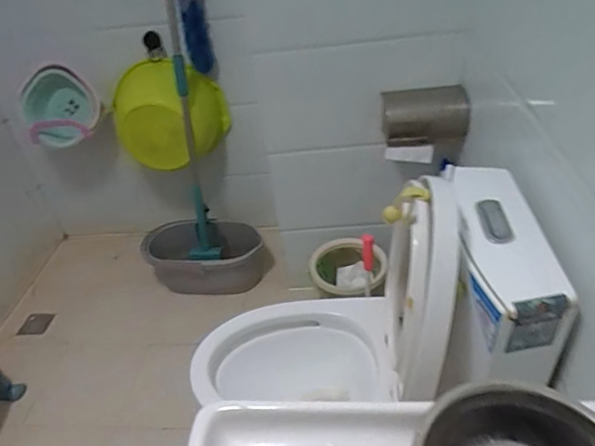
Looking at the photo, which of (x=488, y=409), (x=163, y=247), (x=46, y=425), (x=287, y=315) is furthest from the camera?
(x=163, y=247)

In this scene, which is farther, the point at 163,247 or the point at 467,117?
the point at 163,247

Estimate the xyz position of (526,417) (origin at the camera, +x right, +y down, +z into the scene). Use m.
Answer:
(0.224, 0.191, 0.461)

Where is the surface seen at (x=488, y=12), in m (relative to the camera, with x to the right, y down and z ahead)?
(0.513, -0.566, 1.264)

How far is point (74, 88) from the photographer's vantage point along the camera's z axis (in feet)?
5.093

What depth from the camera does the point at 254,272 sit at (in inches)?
65.37

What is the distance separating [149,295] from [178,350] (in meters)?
0.283

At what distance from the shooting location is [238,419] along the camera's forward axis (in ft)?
1.622

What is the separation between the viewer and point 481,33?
1.297 meters

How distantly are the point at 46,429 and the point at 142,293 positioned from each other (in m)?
0.543

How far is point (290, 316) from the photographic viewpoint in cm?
113.5

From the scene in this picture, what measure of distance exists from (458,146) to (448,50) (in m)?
0.424

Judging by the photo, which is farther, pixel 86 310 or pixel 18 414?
pixel 86 310

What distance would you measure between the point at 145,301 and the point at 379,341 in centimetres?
96.7

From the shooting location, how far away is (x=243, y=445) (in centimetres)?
48.2

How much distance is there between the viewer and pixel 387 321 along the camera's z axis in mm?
1108

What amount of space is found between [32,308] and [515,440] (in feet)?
5.638

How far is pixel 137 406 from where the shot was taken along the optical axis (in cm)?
139.8

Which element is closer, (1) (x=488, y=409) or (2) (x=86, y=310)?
(1) (x=488, y=409)

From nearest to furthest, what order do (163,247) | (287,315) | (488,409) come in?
(488,409)
(287,315)
(163,247)

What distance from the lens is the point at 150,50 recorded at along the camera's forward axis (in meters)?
1.487

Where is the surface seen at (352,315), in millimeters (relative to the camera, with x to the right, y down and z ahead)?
(131, 221, 1128)

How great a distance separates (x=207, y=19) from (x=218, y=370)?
1075 mm
